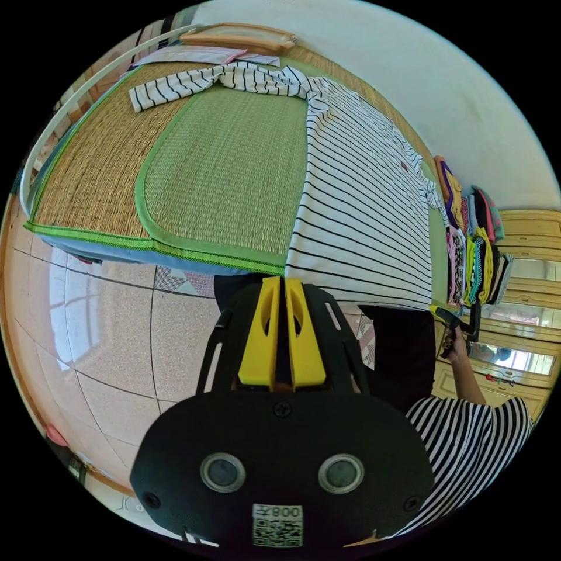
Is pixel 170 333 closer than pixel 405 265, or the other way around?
pixel 405 265

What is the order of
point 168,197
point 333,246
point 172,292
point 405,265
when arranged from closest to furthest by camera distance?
point 168,197 < point 333,246 < point 405,265 < point 172,292

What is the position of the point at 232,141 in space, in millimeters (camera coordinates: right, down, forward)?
(-97, -287, 243)

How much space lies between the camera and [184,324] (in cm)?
87.0

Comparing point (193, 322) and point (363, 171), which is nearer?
point (363, 171)

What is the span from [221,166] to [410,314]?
87.5 cm

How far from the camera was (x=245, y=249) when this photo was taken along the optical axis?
10.48 inches

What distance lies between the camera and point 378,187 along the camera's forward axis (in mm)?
409

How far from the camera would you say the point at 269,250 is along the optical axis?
28.0cm

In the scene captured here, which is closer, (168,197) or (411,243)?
(168,197)

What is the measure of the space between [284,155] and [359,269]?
0.305 meters

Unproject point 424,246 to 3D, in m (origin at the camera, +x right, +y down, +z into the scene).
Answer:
(0.645, -0.176, 0.566)

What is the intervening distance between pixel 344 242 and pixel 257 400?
0.354 metres

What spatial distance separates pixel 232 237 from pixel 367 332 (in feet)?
5.434

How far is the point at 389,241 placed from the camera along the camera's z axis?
422mm

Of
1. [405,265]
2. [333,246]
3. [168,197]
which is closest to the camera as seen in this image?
[168,197]

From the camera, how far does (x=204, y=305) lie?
91.0 cm

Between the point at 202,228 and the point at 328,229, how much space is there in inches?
9.53

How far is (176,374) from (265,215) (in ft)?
3.729

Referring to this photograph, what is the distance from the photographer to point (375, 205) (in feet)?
1.302

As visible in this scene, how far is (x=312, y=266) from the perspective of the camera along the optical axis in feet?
1.000

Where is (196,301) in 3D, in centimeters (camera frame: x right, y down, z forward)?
(-49.9, 9.0, 88.9)

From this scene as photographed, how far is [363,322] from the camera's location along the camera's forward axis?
146.1 centimetres
